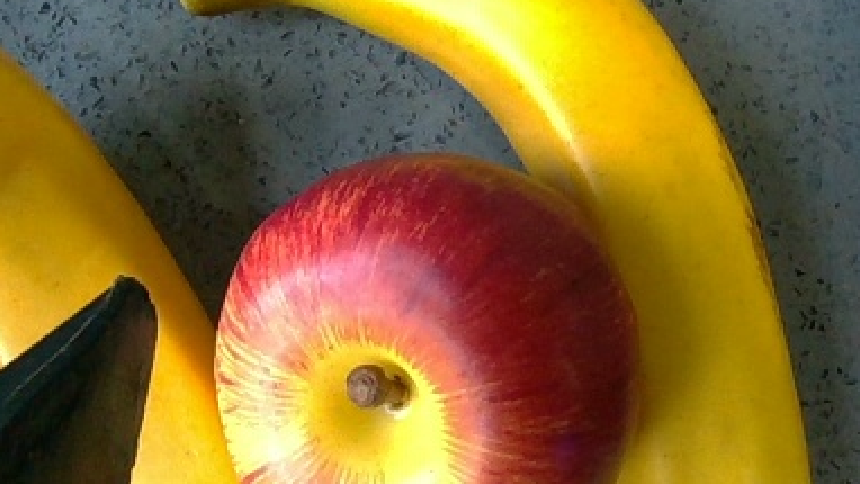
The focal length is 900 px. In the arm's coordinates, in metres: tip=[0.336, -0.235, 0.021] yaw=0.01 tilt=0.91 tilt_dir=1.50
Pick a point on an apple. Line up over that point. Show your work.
Apple: at (426, 368)
Where the gripper would land: (468, 344)
Offset right in the picture: about -0.005 m
Offset up in the picture: about -0.003 m
Picture right, in the arm's axes = (cos(yaw), sin(yaw)) = (cos(0.01), sin(0.01)) = (1.000, 0.010)
Picture up, in the arm's axes = (-sin(yaw), cos(yaw)) = (-0.010, 1.000)
Move = offset right * picture right + offset up * picture up = -0.005 * (1.000, 0.010) + (-0.003) * (-0.010, 1.000) = (-0.005, -0.003) m
New position = tip + move = (0.336, -0.235) + (-0.005, -0.003) = (0.331, -0.238) m
Length of the move = sqrt((-0.005)^2 + (-0.003)^2) = 0.006 m
Lined up before moving (within 0.02 m)? 0.006 < 0.02, so yes
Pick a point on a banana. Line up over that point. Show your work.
Banana: at (7, 201)
Where the gripper would land: (468, 344)
Offset right in the picture: about -0.079 m
Offset up in the picture: about 0.028 m
Picture right, in the arm's axes = (cos(yaw), sin(yaw)) = (cos(0.01), sin(0.01)) = (1.000, 0.010)
Picture up, in the arm's axes = (-sin(yaw), cos(yaw)) = (-0.010, 1.000)
Move = offset right * picture right + offset up * picture up = -0.079 * (1.000, 0.010) + 0.028 * (-0.010, 1.000) = (-0.079, 0.027) m
New position = tip + move = (0.336, -0.235) + (-0.079, 0.027) = (0.257, -0.208) m
Length of the move = sqrt((-0.079)^2 + 0.027^2) = 0.083 m
Lined up before moving (within 0.02 m)? 0.083 >= 0.02, so no
